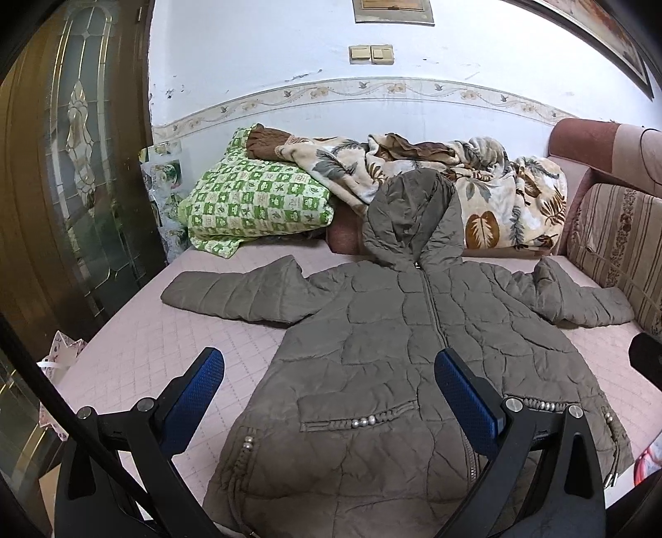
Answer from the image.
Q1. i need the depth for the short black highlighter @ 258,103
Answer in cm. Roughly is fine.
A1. short black highlighter not visible

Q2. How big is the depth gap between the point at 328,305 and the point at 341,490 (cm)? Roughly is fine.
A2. 29

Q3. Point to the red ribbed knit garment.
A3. no red ribbed knit garment in this image

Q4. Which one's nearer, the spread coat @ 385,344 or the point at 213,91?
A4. spread coat @ 385,344

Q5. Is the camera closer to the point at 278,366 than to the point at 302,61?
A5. yes

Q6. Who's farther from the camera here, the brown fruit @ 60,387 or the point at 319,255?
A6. brown fruit not visible

